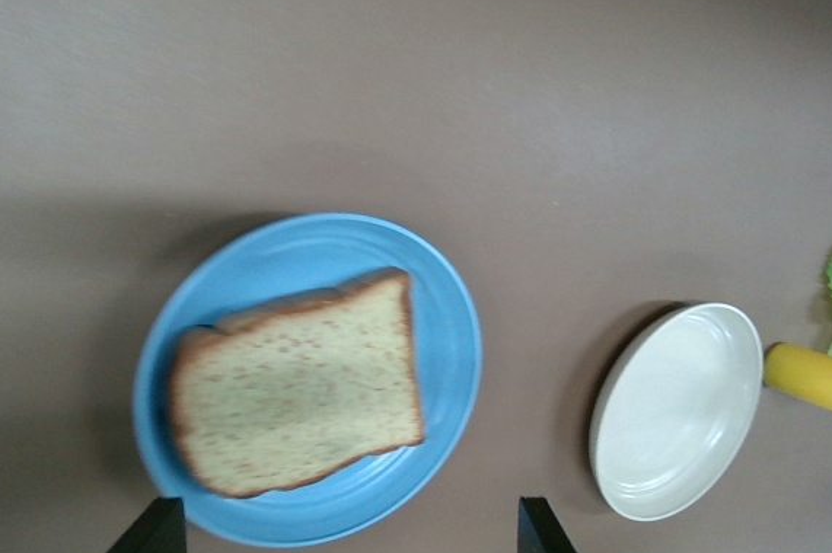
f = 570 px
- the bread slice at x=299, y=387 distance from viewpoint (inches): 12.3
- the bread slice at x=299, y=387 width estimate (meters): 0.141
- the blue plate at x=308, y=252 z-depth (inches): 12.2
